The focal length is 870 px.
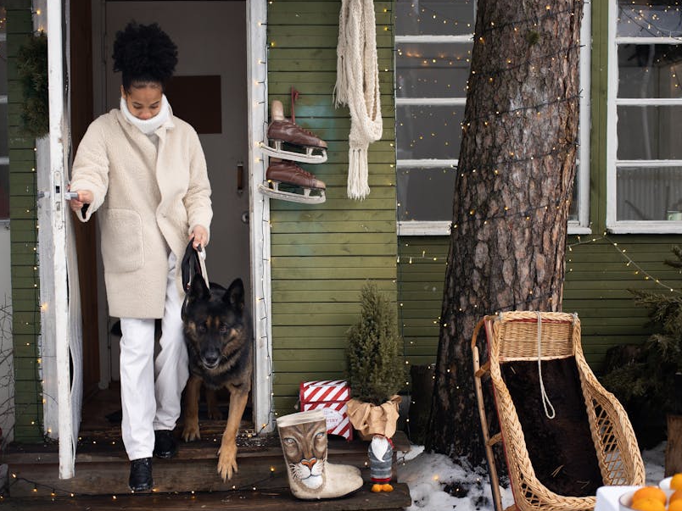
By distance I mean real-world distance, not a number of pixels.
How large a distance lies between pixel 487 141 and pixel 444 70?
1527 millimetres

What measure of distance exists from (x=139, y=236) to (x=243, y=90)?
195 cm

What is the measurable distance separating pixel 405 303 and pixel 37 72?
285cm

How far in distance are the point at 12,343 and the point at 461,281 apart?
2582mm

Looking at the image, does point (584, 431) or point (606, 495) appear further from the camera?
point (584, 431)

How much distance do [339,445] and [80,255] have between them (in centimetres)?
193

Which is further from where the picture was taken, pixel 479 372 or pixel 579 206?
pixel 579 206

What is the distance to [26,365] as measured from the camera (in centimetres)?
447

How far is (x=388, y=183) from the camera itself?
15.2 feet

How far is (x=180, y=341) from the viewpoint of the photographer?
14.3 ft

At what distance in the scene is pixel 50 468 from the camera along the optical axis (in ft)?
14.0

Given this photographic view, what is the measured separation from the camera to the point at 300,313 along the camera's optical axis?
4599mm

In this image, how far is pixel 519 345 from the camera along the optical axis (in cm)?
392

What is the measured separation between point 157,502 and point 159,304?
939mm

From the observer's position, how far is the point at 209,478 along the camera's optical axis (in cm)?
431

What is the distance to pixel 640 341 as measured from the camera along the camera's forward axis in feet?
19.9

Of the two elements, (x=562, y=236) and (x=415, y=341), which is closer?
(x=562, y=236)

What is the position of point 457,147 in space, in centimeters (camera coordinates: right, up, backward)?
(80, 74, -601)

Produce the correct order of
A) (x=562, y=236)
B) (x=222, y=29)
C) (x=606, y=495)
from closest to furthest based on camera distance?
(x=606, y=495), (x=562, y=236), (x=222, y=29)

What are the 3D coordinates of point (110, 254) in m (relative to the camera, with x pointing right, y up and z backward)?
(-1.12, 0.00, -4.23)

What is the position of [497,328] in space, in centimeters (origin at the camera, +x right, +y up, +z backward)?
(68, -32, -383)

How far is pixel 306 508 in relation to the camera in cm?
406

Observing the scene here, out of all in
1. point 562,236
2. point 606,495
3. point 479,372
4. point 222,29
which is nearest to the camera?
point 606,495
